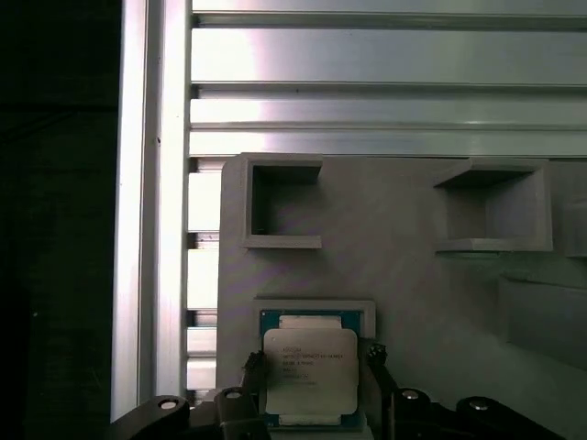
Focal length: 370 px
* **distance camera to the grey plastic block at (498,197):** 173 millimeters
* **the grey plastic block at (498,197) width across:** 47 millimeters
